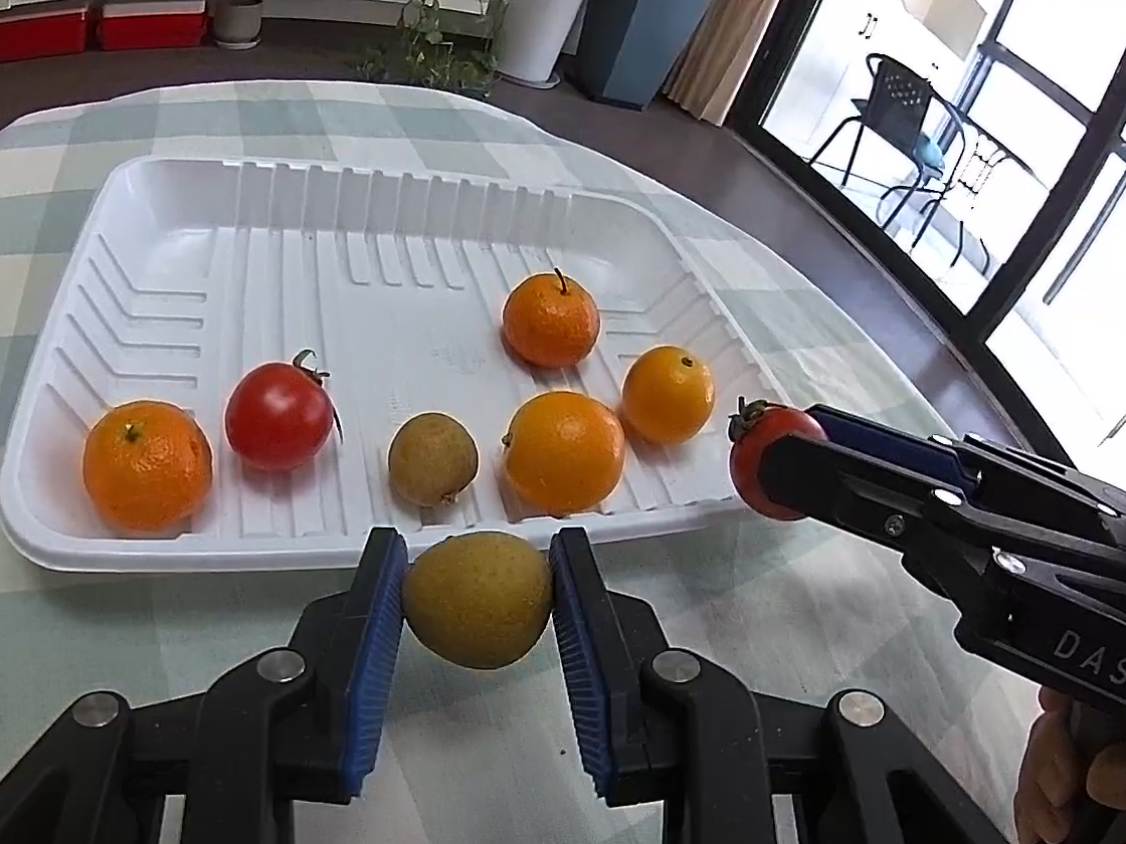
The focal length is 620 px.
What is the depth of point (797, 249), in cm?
179.3
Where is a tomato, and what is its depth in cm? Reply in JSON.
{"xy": [278, 413], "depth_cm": 18.0}
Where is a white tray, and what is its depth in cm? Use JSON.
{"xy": [172, 228], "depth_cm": 26.8}
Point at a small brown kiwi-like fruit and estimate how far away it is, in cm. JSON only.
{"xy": [429, 457], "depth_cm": 19.0}
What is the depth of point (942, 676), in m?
0.201
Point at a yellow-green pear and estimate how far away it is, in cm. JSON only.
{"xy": [479, 598], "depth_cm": 10.6}
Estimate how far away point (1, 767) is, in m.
0.105
